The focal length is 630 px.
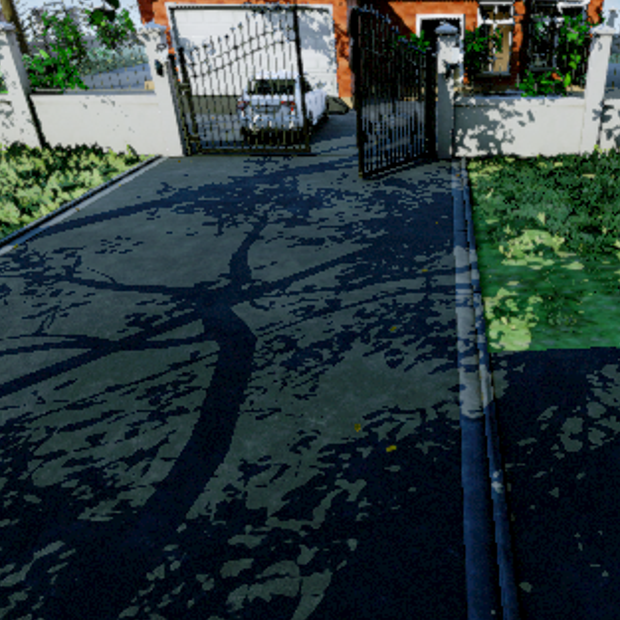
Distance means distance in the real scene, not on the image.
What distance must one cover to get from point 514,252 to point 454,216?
6.81 feet

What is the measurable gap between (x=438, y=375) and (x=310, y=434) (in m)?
1.55

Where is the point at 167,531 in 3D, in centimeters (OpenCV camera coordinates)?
(-98, 157, 449)

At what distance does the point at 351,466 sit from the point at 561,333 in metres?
3.14

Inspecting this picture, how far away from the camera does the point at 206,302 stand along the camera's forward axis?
325 inches

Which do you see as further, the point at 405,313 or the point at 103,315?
the point at 103,315

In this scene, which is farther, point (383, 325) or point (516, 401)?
point (383, 325)

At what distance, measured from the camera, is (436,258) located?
9235 mm

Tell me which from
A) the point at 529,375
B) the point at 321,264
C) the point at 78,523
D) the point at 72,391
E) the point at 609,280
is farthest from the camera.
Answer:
the point at 321,264

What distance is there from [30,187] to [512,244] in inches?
375

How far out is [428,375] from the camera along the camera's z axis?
6.19 metres

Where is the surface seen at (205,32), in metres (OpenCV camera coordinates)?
(-3.00, -8.49, 22.94)

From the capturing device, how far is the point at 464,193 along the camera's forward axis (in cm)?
1225

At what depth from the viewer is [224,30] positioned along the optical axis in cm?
2279

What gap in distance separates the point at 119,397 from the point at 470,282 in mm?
4555

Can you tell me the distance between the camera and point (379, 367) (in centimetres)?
640

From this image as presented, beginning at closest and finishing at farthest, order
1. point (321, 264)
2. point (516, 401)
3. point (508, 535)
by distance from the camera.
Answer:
1. point (508, 535)
2. point (516, 401)
3. point (321, 264)

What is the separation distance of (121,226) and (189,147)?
5.58 metres

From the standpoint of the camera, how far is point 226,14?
2260cm

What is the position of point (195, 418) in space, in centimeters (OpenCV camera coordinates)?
(-98, 100, 582)

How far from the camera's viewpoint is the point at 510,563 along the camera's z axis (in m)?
3.76

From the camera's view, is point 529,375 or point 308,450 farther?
point 529,375

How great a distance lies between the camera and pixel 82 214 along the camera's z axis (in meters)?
12.2
